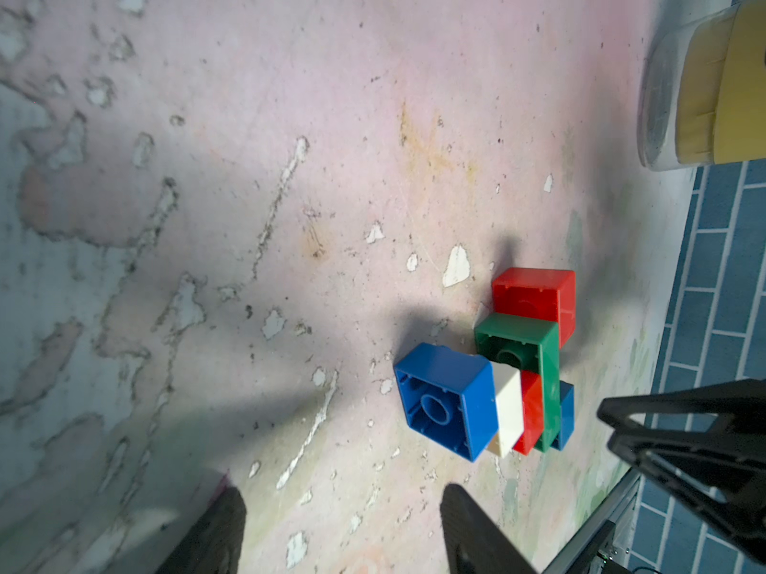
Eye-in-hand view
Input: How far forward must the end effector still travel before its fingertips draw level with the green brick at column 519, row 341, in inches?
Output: 2 in
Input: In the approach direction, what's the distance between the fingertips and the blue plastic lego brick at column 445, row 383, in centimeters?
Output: 3 cm
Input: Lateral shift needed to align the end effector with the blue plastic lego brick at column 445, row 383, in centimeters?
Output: Right: 4 cm
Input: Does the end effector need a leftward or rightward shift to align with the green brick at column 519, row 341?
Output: Right
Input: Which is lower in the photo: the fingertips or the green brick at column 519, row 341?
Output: The fingertips
